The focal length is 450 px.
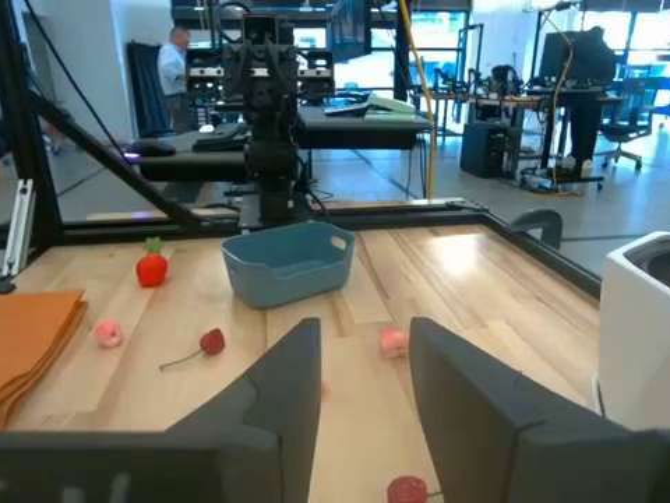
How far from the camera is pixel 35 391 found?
0.377 m

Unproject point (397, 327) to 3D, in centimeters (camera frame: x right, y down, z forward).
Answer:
(6.5, 8.0, 47.9)

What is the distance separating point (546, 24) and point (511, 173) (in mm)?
1506

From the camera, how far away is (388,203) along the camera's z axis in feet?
3.080

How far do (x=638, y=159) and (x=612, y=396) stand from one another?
222.43 inches

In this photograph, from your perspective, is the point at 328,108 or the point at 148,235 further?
the point at 328,108

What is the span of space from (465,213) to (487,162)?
4106 mm

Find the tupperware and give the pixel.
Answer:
(288, 266)

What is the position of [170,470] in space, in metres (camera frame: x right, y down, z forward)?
(-0.013, 0.017, 0.035)

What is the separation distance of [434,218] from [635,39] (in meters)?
5.158

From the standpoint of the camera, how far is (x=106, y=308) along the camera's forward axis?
20.42 inches

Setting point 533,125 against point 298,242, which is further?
point 533,125

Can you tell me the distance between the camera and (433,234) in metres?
0.762

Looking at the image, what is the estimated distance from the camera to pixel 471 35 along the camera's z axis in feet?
15.310

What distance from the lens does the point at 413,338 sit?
0.102 metres

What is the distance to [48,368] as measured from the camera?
40.7 centimetres

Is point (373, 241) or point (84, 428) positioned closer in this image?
point (84, 428)

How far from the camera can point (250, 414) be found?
61 mm
